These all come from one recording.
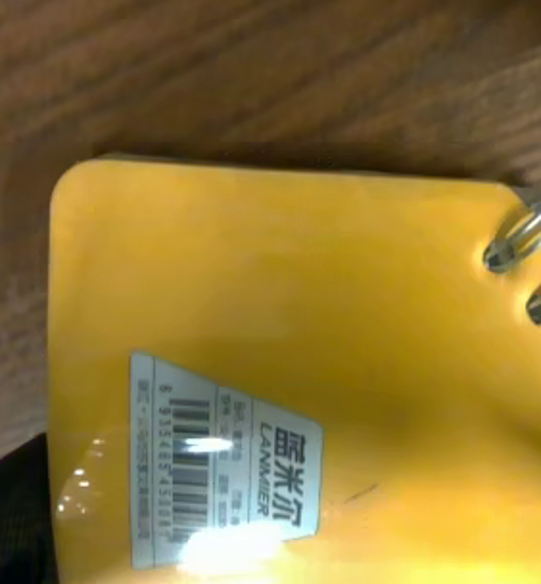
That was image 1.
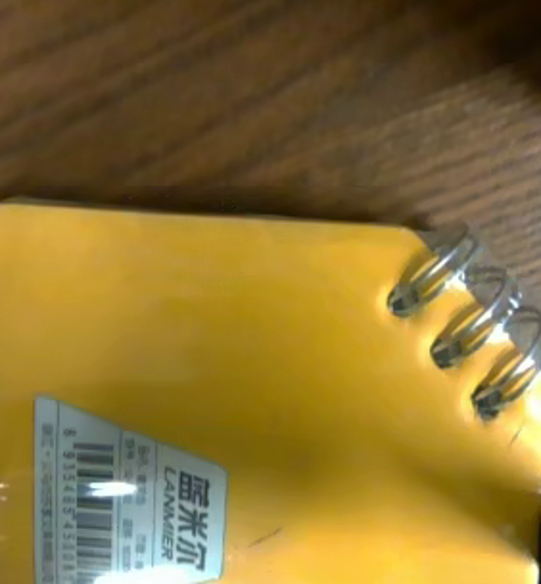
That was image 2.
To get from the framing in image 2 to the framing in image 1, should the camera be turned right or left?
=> left
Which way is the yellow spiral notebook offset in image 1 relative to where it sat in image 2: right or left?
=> right
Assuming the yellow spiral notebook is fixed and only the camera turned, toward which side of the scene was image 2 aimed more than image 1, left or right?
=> right
